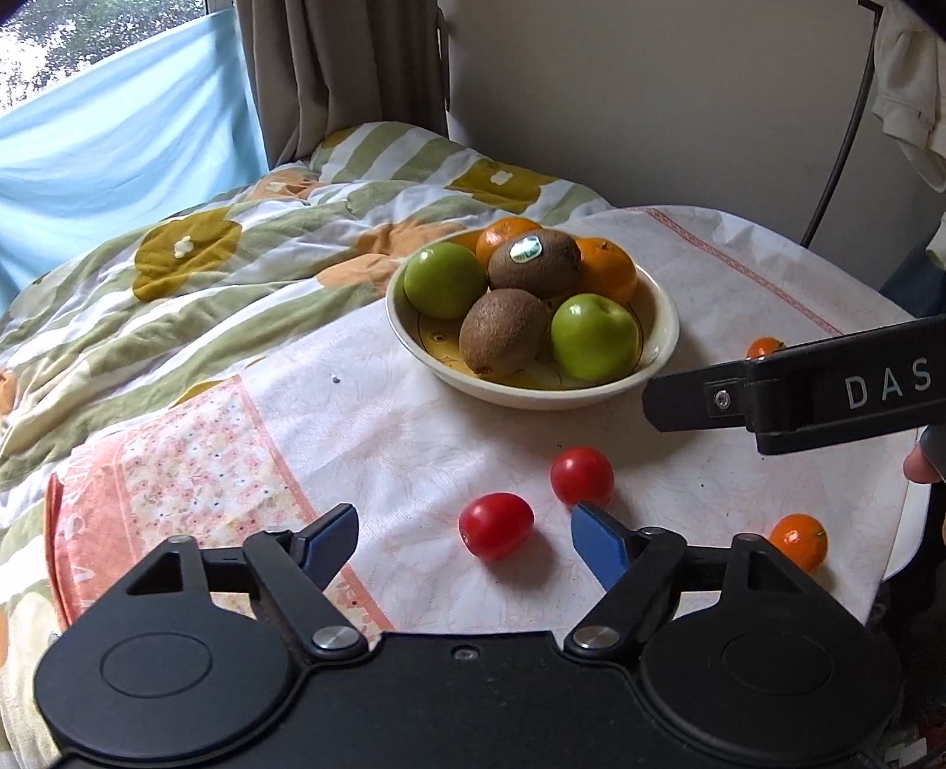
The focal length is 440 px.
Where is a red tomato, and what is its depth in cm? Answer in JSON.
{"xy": [494, 522], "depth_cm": 19.3}
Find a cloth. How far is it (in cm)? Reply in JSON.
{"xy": [330, 68], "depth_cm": 85.2}
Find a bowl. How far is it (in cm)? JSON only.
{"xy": [524, 391], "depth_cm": 22.6}
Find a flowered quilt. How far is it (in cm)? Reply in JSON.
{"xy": [188, 300], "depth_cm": 63.1}
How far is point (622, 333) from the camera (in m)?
0.237
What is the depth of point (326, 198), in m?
0.851
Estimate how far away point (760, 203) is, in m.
0.697
